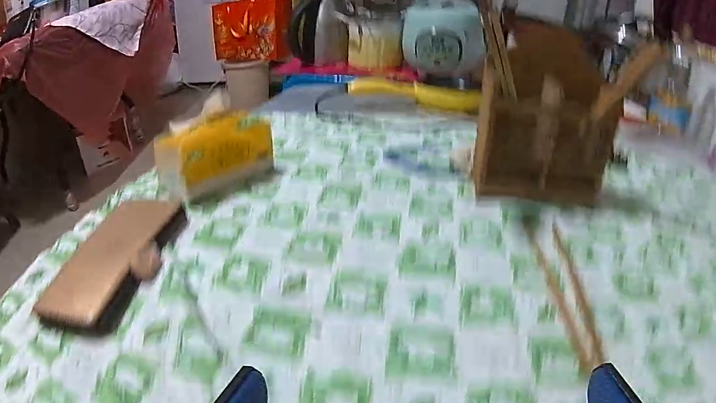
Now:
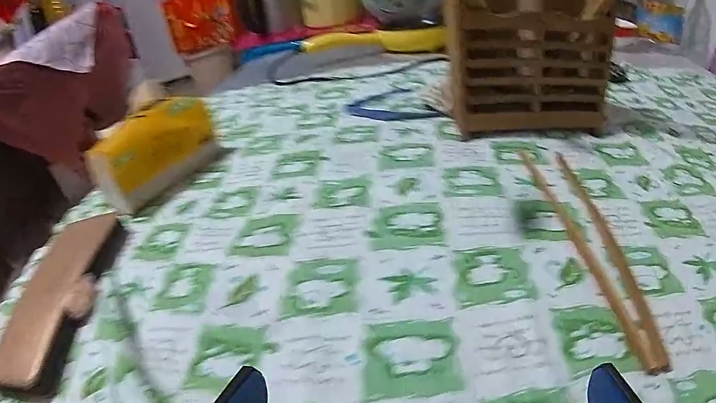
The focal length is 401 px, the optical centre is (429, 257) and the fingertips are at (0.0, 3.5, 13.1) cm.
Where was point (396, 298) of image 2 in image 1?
[414, 310]
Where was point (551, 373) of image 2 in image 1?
[523, 379]
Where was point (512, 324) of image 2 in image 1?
[498, 342]
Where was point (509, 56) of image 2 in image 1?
[527, 139]
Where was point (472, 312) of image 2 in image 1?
[469, 329]
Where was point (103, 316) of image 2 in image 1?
[165, 281]
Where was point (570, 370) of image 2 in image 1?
[537, 379]
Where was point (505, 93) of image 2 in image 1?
[518, 168]
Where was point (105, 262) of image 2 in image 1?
[166, 238]
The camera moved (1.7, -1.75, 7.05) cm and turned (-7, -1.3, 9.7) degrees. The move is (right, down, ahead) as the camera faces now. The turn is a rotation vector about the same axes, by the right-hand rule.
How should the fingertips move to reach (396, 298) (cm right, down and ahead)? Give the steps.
Same point in image 1: (414, 310)
Lens distortion: small
Without the rotation = (414, 310) rotated by (7, 1.3, -9.7) degrees = (428, 262)
Shift in y = 262 - 298 = -36 px
Pixels from centre = 262 - 257 = 5 px
Depth = (focal length × move down - pixels from centre × move ahead) / shift = (401 × (-1.75) - 5 × 7.05) / (-36) = (-701.75 - 35.25) / (-36) = -737 / (-36) = 20.5 cm
Right of the camera = (x - centre x) × depth / focal length = (396 - 429) × 20.5 / 401 = -1.7 cm
Down from the camera = (y - centre y) × depth / focal length = (298 - 257) × 20.5 / 401 = 2.1 cm
From the fingertips = (right, down, depth) - fingertips = (-1.7, 2.1, 20.5) - (0.0, 3.5, 13.1) = (-1.7, -1.4, 7.4) cm
Would the fingertips close on that exact spot? no
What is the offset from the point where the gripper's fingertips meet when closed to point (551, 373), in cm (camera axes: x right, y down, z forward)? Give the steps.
Same point in image 1: (523, 379)
Lens distortion: small
Without the rotation = (523, 379) rotated by (7, 1.3, -9.7) degrees = (545, 310)
Shift in y = 310 - 373 = -63 px
Pixels from centre = 310 - 257 = 53 px
Depth = (focal length × move down - pixels from centre × move ahead) / shift = (401 × (-1.75) - 53 × 7.05) / (-63) = (-701.75 - 373.65) / (-63) = -1075.4 / (-63) = 17.1 cm
Right of the camera ≈ 5.6 cm
Down from the camera ≈ 5.3 cm
From the fingertips = (right, down, depth) - fingertips = (5.6, 5.3, 17.1) - (0.0, 3.5, 13.1) = (5.6, 1.8, 4.0) cm
Would the fingertips close on that exact spot? no
